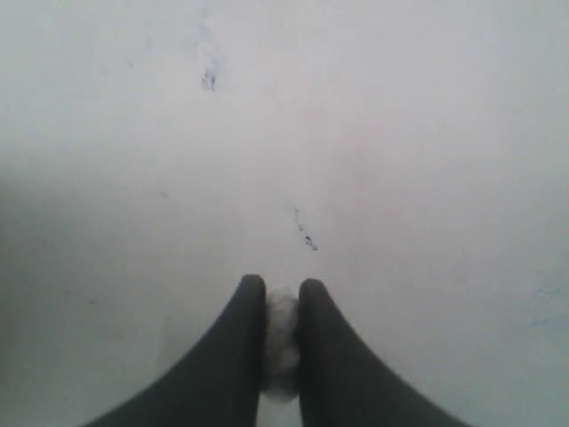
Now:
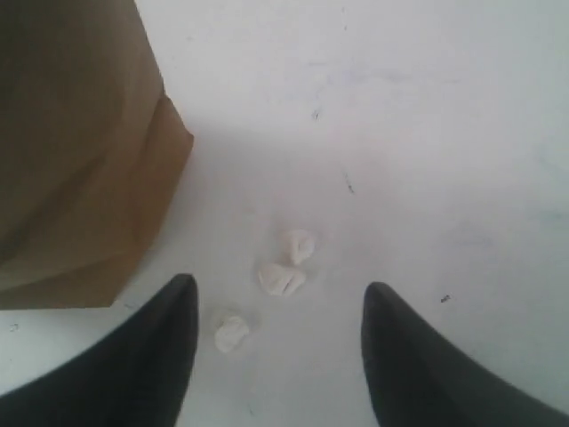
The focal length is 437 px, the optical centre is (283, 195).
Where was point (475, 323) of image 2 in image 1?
out of view
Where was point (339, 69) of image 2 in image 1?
out of view
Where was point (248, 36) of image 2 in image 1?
out of view
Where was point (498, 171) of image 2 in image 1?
out of view
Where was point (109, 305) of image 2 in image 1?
out of view
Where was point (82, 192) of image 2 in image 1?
out of view
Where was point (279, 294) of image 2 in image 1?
out of view
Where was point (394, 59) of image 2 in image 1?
out of view
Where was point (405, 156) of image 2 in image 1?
[414, 126]
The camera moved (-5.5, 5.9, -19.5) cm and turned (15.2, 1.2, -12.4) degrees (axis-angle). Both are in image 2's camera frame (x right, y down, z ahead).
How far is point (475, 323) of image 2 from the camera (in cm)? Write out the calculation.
Same point in image 1: out of view, so can't triangulate
Depth: about 30.0 cm
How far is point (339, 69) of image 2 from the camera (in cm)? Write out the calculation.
Same point in image 1: out of view, so can't triangulate
Depth: about 39.1 cm
